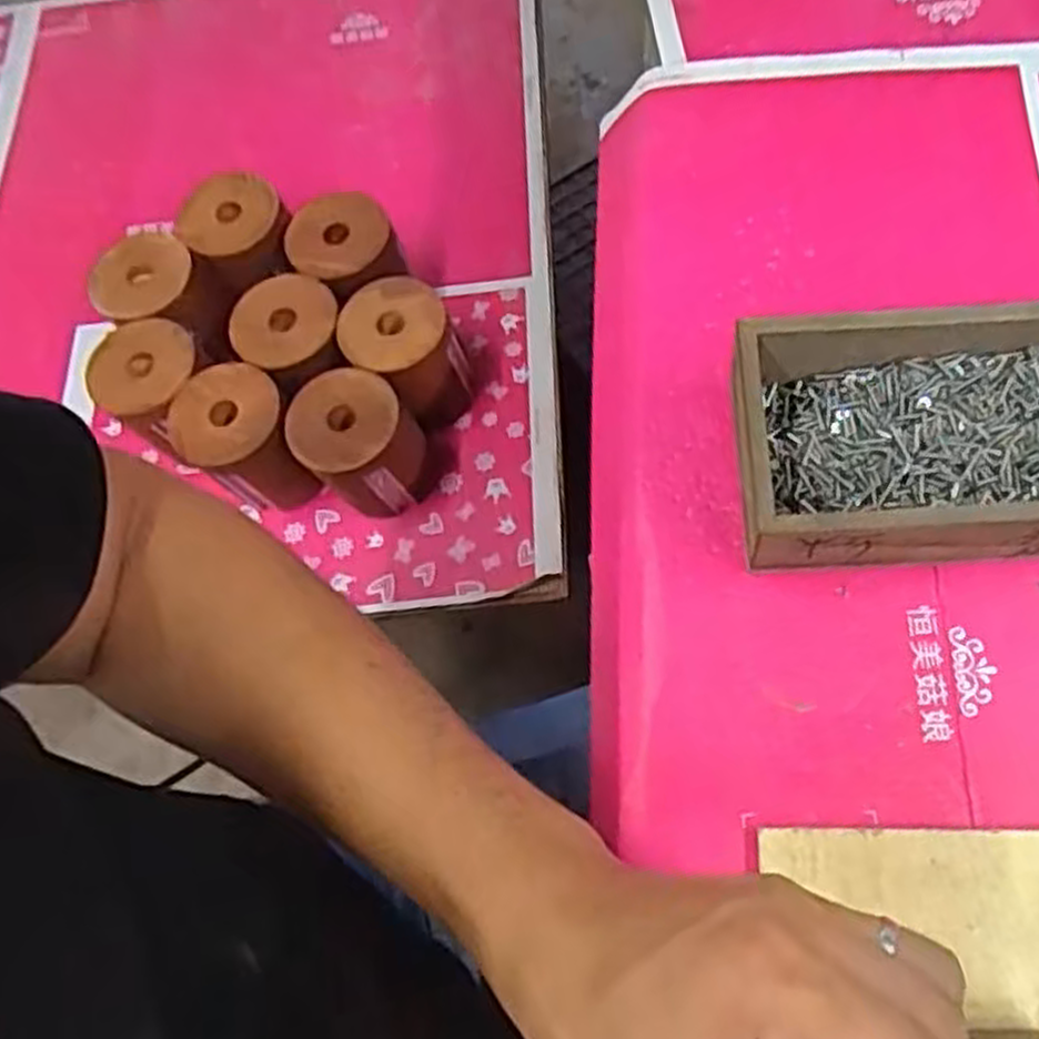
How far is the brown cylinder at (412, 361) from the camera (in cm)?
69.2
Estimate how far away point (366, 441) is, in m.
0.631
